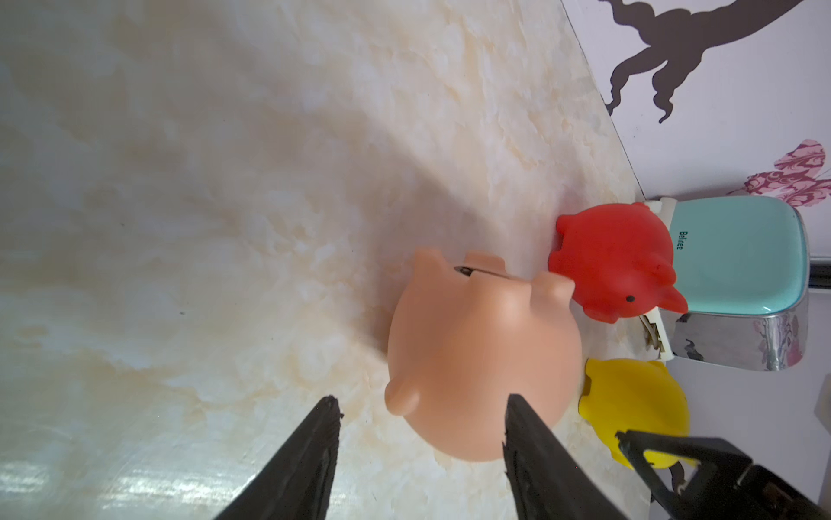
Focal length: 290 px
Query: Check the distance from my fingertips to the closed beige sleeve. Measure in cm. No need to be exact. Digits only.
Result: No closed beige sleeve in this image.
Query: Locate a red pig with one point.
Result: 616,265
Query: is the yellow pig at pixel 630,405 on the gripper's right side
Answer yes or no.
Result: Yes.
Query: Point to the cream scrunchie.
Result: Cream scrunchie not visible.
